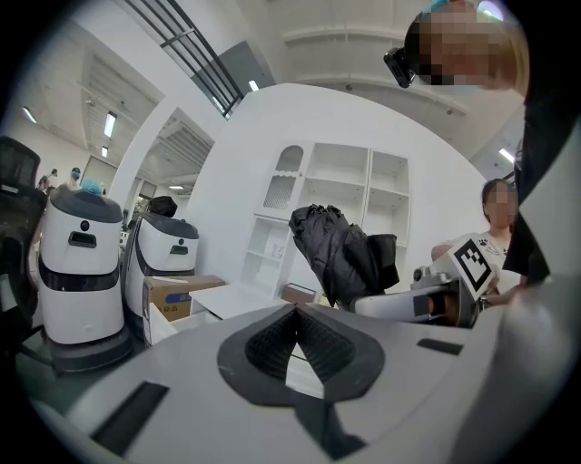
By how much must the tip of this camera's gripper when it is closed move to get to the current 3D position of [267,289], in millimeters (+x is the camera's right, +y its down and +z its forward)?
(-178, 340, 793)

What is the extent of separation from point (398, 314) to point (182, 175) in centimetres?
573.5

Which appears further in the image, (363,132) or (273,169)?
(363,132)

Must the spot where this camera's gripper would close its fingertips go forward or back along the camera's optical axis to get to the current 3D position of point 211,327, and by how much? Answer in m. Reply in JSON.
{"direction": "back", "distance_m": 0.043}

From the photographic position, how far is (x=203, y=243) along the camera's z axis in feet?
4.406

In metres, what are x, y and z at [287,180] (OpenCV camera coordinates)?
(-0.031, -0.355, 0.889)

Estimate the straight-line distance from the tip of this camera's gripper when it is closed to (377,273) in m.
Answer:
0.081

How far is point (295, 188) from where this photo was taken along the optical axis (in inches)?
33.72

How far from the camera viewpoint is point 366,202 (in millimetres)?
732

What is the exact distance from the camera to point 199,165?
302.3cm

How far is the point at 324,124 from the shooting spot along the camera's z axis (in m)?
1.173

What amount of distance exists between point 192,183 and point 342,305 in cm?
571.0

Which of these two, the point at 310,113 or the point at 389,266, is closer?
the point at 389,266

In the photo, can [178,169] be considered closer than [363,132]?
No

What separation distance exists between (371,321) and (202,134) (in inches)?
100.29

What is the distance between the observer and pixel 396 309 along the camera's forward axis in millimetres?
105

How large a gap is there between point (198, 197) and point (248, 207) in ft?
2.889

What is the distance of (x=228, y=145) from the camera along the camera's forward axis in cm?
156.7

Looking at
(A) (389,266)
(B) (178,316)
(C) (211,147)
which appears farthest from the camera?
(C) (211,147)

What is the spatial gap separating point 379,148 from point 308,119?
32.86 inches

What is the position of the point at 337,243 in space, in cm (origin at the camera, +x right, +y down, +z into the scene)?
(5.3, 1.2, 15.6)

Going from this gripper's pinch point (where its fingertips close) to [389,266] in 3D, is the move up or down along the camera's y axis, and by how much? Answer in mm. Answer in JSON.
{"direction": "up", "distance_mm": 20}

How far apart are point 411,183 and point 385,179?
29.4 cm

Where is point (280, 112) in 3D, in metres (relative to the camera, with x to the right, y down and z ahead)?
(-0.138, -1.532, 1.402)

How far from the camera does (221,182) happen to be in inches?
56.59

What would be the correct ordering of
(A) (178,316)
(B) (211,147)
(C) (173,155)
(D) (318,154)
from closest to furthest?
(A) (178,316), (D) (318,154), (B) (211,147), (C) (173,155)

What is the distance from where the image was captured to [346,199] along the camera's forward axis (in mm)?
989
